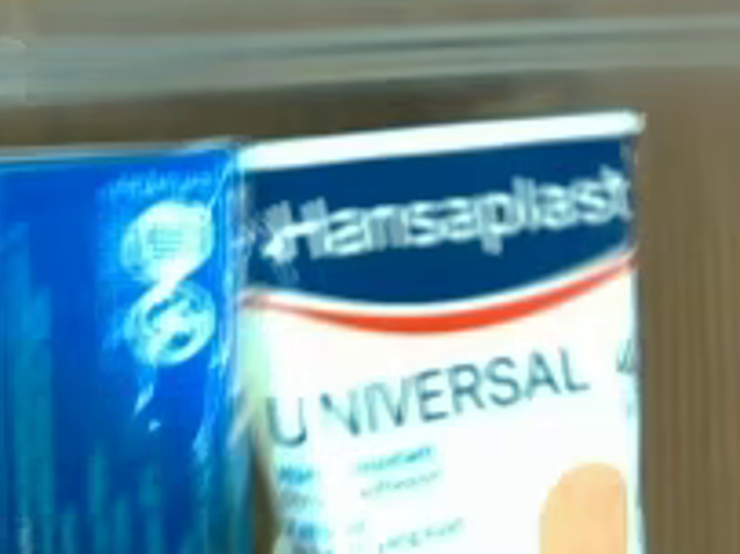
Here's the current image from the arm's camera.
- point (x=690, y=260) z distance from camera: 26.4 centimetres
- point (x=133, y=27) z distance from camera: 20.1 centimetres
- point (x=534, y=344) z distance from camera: 18.6 centimetres
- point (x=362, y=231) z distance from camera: 17.0 centimetres
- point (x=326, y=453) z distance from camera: 16.8 centimetres
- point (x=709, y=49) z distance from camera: 26.4 centimetres
